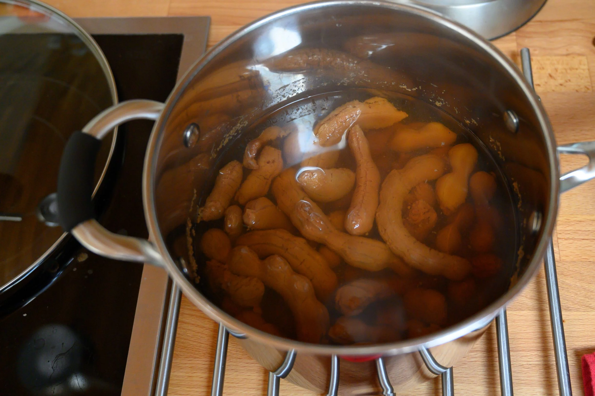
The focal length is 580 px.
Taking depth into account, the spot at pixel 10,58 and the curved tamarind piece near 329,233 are 34 centimeters apart.
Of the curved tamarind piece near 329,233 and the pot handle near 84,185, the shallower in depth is the pot handle.
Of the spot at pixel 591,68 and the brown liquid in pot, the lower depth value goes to the brown liquid in pot.
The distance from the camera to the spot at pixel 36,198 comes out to 45 centimeters.
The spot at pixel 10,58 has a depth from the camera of 52 centimeters.
